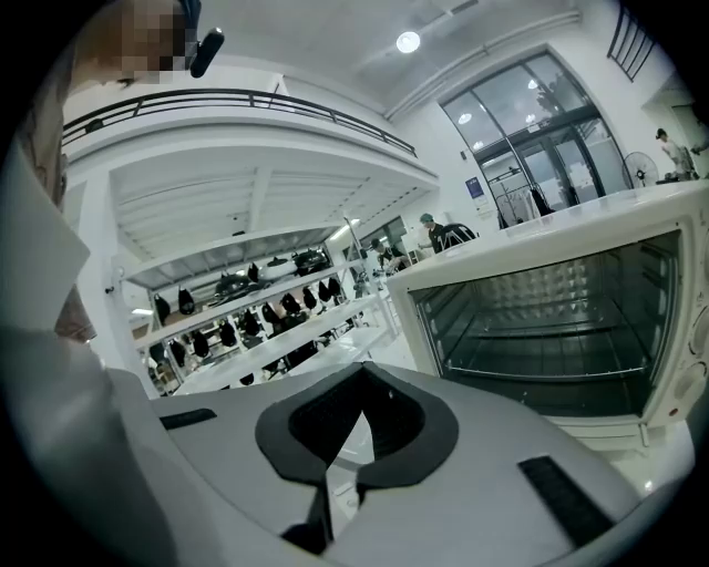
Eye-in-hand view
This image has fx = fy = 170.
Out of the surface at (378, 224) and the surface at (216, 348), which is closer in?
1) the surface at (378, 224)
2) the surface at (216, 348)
2
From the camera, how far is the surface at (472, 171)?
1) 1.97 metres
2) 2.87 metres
2
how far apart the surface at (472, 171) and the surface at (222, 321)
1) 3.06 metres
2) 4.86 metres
2
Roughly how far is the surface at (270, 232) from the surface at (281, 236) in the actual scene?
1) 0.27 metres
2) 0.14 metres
2
